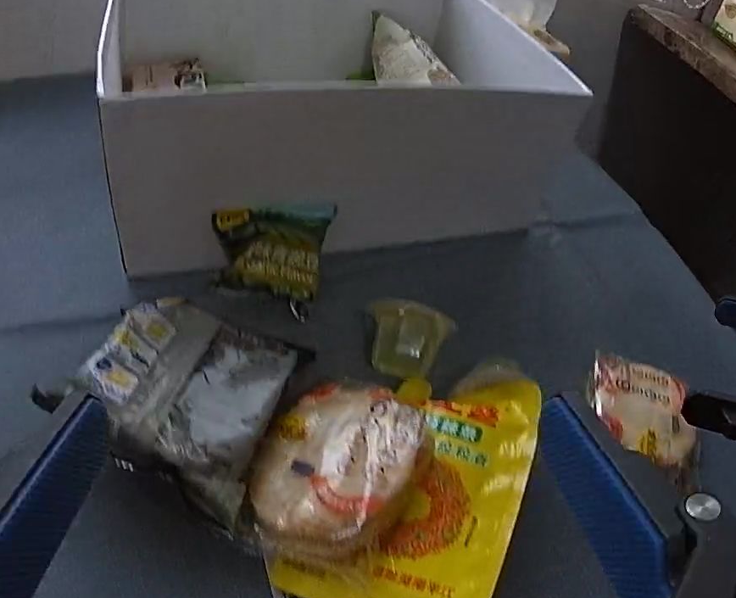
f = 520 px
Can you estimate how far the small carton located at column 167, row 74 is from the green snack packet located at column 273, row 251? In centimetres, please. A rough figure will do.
Approximately 19 cm

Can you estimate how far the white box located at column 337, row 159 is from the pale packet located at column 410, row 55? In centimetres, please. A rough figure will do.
Approximately 17 cm

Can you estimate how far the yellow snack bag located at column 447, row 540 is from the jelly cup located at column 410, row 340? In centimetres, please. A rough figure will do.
Approximately 11 cm

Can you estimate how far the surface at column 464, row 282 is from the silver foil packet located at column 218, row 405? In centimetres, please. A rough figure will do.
Approximately 18 cm

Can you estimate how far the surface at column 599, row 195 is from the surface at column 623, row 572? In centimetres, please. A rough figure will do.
Approximately 42 cm

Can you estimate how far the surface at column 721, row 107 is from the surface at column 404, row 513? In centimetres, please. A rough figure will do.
Approximately 117 cm

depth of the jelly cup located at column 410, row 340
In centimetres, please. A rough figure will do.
Approximately 26 cm

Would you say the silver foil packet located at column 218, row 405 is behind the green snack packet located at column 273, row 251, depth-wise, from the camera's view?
No

